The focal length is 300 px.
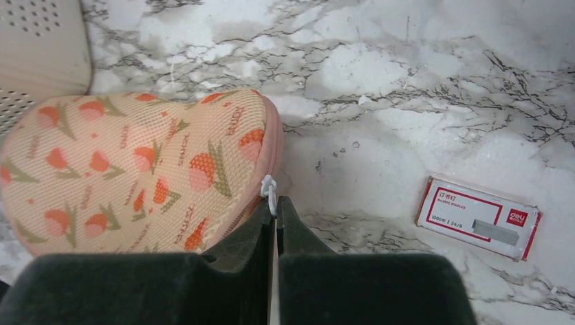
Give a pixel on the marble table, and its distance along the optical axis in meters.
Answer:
[381, 86], 0.240 meters

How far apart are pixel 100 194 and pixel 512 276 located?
12.09 inches

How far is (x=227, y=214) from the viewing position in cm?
15.0

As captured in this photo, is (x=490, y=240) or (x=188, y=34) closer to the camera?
(x=490, y=240)

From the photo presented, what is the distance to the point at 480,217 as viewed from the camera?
20.3 cm

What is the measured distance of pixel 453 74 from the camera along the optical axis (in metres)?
0.223

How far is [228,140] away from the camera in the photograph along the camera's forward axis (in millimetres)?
165

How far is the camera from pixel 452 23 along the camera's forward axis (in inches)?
8.81

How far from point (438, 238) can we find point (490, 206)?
1.71 inches

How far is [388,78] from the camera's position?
9.37 inches

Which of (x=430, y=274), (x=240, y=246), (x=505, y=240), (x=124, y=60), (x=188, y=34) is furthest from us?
(x=124, y=60)

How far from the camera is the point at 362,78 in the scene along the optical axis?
0.802 feet

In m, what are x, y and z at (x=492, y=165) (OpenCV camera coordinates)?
(0.149, 0.003, 0.214)

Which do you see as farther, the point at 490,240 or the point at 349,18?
the point at 349,18

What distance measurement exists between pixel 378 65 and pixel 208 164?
160 mm

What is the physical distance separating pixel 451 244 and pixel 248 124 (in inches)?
6.99

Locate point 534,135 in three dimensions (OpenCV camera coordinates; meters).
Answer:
(0.174, -0.019, 0.207)

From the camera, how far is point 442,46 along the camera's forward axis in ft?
0.741
